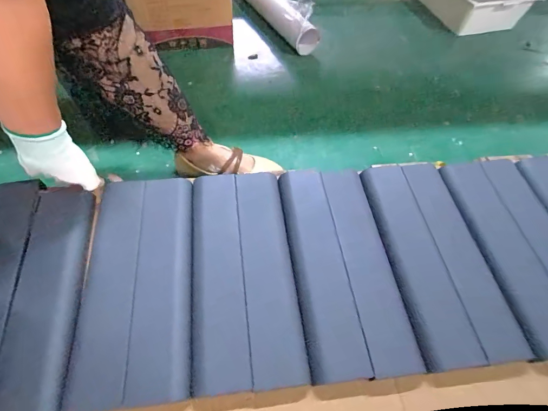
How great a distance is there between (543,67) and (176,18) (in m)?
1.271

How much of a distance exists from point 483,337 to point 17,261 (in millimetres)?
639

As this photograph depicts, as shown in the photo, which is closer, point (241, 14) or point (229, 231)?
point (229, 231)

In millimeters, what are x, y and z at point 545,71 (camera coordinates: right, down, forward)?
(979, -483, 1174)

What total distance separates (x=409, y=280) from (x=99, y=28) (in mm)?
538

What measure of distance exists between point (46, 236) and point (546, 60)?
159.3 centimetres

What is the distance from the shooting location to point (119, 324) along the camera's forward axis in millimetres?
413

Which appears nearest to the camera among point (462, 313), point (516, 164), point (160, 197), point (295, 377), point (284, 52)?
point (295, 377)

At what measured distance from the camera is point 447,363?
1.334 ft

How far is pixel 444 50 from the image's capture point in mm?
1150

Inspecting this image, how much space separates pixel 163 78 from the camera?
520 mm

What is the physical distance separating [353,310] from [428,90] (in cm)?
94.5

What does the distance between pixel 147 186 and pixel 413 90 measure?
1003 mm

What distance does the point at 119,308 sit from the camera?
0.423m

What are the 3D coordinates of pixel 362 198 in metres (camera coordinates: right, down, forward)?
(0.150, -0.012, 0.551)

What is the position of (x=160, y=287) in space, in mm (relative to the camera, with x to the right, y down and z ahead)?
(-156, 112, 446)

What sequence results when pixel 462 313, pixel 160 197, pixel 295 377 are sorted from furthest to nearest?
pixel 160 197 → pixel 462 313 → pixel 295 377

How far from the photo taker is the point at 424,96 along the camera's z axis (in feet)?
3.590

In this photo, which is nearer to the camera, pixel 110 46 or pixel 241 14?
pixel 110 46

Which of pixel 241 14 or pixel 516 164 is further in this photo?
pixel 241 14

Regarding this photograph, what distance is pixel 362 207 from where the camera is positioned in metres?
0.540

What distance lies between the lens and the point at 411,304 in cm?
45.0

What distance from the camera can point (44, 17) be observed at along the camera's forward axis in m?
0.293
